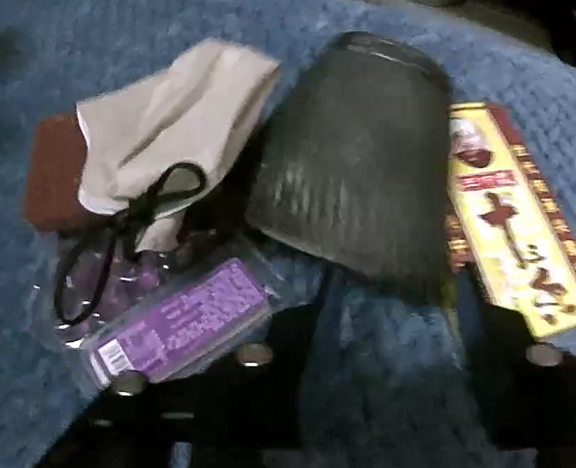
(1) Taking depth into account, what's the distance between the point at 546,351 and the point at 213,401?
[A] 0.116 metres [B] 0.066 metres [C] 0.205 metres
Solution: [B] 0.066 metres
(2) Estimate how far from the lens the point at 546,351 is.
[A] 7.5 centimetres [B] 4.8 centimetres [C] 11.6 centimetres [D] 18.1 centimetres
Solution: [A] 7.5 centimetres
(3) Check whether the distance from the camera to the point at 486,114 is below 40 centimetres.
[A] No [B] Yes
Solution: [B] Yes
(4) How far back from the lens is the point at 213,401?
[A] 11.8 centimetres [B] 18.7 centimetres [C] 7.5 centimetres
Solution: [C] 7.5 centimetres
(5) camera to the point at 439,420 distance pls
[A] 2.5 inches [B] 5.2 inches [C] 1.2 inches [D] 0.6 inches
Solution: [B] 5.2 inches
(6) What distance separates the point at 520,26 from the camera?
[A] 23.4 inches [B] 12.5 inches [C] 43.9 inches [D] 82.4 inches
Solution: [A] 23.4 inches
